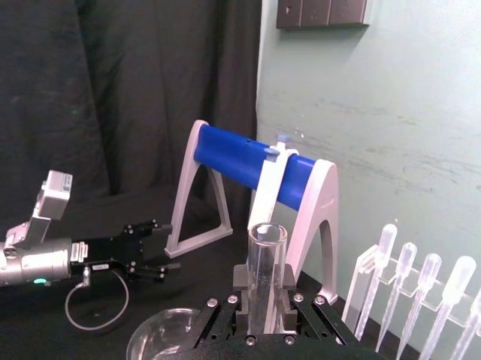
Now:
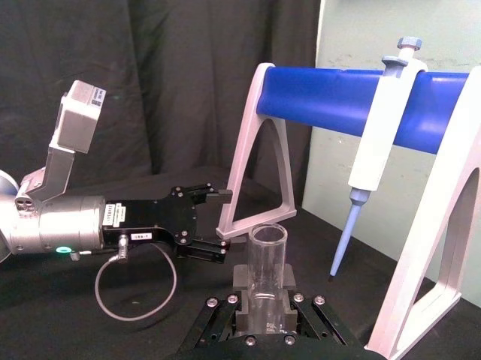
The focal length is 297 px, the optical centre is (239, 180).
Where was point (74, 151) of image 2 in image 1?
[50, 219]
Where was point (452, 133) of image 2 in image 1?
[305, 200]
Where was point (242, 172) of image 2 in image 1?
[184, 204]
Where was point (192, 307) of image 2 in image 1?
[142, 316]
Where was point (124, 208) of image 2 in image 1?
[86, 245]
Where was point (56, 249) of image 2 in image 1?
[34, 281]
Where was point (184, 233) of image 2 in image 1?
[133, 263]
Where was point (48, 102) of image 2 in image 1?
[12, 138]
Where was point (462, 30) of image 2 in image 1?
[359, 86]
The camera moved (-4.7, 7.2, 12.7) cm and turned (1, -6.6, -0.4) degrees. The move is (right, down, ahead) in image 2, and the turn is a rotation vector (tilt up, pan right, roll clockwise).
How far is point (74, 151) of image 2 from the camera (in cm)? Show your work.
Match in image 1: (50, 219)
Lens distortion: small
Corrected for the turn = (50, 219) rotated by (-1, 6.6, 0.4) degrees = (94, 221)
Disparity in y = 221 - 151 = 70 px
Pixels from centre = 221 - 180 = 41 px
Depth = (focal length × move down - pixels from centre × move ahead) / disparity = (297 × 7.2 - 41 × 12.7) / 70 = (2138.4 - 520.7) / 70 = 1617.7 / 70 = 23.1 cm
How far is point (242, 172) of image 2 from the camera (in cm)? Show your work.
Match in image 1: (184, 204)
Lens distortion: small
Corrected for the turn = (184, 204) rotated by (-1, 6.6, 0.4) degrees = (219, 209)
Disparity in y = 209 - 172 = 37 px
Pixels from centre = 209 - 180 = 29 px
Depth = (focal length × move down - pixels from centre × move ahead) / disparity = (297 × 7.2 - 29 × 12.7) / 37 = (2138.4 - 368.3) / 37 = 1770.1 / 37 = 47.8 cm
